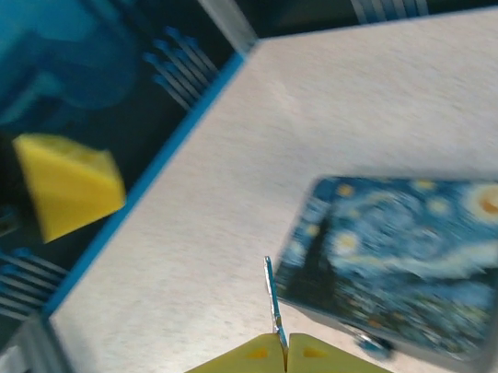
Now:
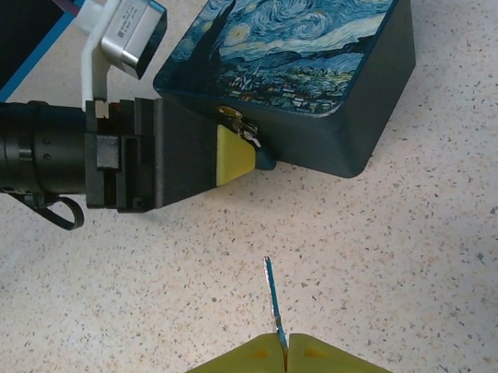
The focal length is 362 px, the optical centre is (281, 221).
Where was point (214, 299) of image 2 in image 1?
out of view
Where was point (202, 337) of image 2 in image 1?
out of view
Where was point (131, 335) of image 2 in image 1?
out of view
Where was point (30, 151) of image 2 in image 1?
moved
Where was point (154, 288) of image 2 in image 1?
out of view
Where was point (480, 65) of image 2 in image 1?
out of view
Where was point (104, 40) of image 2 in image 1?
moved
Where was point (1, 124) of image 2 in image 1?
moved
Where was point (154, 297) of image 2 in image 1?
out of view
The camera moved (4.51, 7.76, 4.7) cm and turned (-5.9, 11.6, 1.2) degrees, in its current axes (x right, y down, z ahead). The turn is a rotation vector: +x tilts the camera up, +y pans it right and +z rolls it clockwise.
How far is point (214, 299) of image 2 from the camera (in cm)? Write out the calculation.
Same point in image 1: out of view, so can't triangulate
Depth by eye ≈ 27.0 cm
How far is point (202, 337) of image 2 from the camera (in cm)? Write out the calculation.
Same point in image 1: out of view, so can't triangulate
Depth by eye ≈ 26.1 cm
